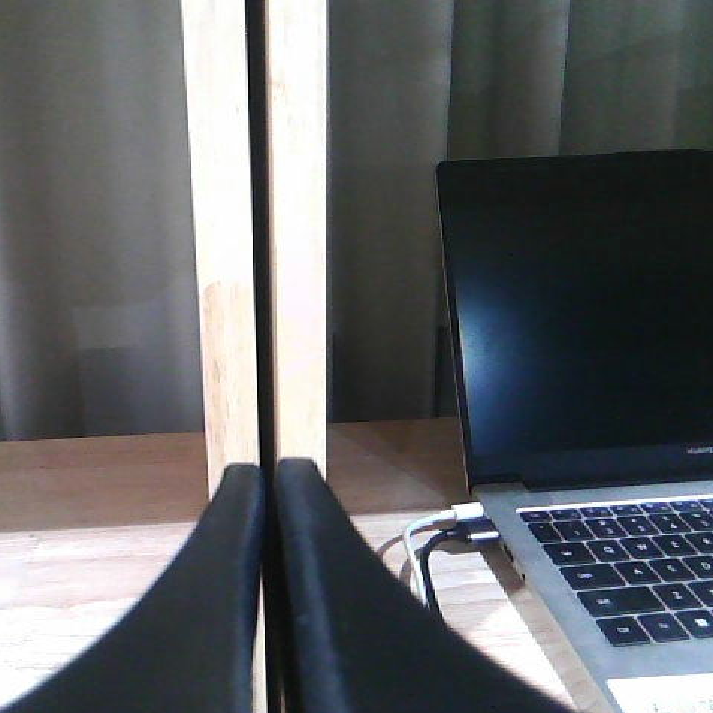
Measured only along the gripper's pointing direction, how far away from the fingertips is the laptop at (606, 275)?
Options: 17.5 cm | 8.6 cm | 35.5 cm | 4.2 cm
35.5 cm
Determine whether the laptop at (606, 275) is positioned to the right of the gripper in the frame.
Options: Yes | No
Yes
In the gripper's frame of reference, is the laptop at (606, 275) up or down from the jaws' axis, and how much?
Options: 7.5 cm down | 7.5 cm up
7.5 cm down
